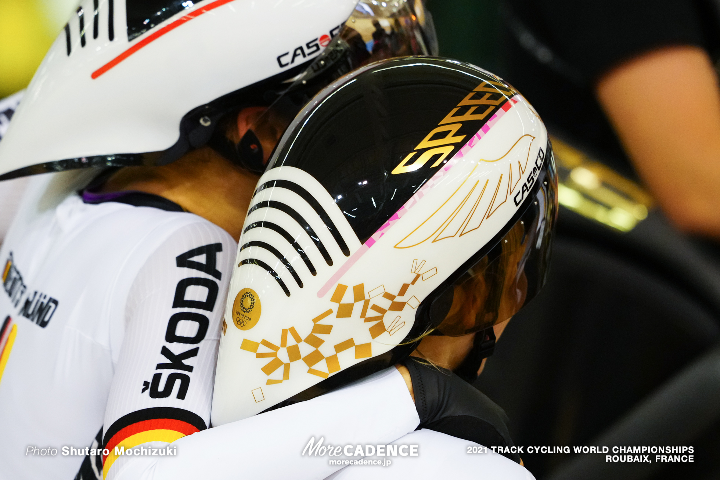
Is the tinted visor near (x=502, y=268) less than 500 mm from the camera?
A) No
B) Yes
A) No

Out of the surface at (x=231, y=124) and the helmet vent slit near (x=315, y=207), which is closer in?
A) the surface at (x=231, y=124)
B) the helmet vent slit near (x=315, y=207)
B) the helmet vent slit near (x=315, y=207)

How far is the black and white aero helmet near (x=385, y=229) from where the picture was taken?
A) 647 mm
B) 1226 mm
A) 647 mm

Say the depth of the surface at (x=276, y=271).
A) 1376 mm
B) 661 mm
B) 661 mm

